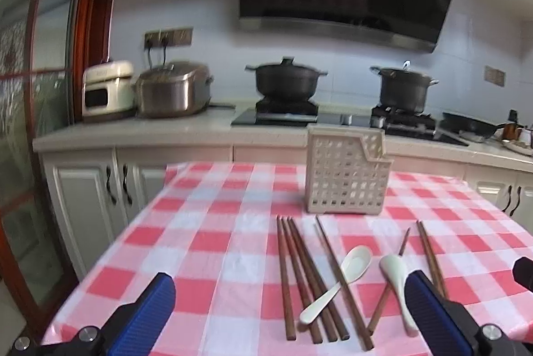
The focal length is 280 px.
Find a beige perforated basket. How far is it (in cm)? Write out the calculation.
Position in the image: (348, 168)
Opposite edges: (306, 169), (389, 172)
Span in the image = √((389 − 306)² + (172 − 169)²) = 83 px
Actual span ≈ 14.6 cm
Depth = focal length × actual span ÷ span in the image = 280 × 14.6 ÷ 83 = 49.3 cm
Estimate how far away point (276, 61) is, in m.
1.178
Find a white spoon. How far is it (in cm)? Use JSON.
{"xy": [357, 261], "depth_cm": 35.8}
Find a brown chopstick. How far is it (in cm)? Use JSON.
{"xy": [357, 318], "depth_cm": 26.9}
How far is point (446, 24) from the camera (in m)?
1.088
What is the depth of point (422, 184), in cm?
69.1
